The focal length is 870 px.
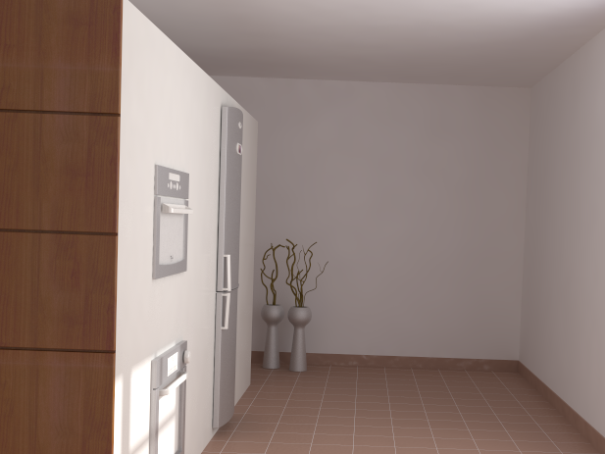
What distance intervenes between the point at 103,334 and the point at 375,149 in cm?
492

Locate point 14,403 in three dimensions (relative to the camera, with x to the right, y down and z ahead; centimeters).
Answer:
(-98, 60, 303)

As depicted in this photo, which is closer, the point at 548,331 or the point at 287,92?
the point at 548,331

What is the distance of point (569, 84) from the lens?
608 cm

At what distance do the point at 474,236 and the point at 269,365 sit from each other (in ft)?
6.91

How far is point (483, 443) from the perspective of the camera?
4.98 meters

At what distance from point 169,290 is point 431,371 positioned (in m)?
4.14

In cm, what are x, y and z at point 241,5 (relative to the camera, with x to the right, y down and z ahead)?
(-35, -128, 514)

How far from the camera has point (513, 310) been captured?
297 inches

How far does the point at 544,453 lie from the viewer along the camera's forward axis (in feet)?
15.7

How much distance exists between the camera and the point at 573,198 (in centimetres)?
580

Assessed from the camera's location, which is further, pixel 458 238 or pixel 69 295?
pixel 458 238

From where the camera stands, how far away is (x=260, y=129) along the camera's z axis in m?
7.70

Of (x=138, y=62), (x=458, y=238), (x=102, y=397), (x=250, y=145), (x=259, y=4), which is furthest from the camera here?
(x=458, y=238)

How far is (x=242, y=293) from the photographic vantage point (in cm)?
611

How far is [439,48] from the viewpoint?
6.06m

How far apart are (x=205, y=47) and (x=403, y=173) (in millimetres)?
2120

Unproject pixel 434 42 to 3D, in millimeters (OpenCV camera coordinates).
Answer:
(894, -1241, 5874)

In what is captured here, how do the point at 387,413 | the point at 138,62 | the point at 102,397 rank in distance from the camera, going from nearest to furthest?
the point at 102,397 < the point at 138,62 < the point at 387,413

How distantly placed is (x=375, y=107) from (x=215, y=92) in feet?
10.0

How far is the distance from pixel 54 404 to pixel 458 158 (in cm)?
521

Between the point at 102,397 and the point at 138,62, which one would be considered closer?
the point at 102,397

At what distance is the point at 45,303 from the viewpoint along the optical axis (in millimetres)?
3015
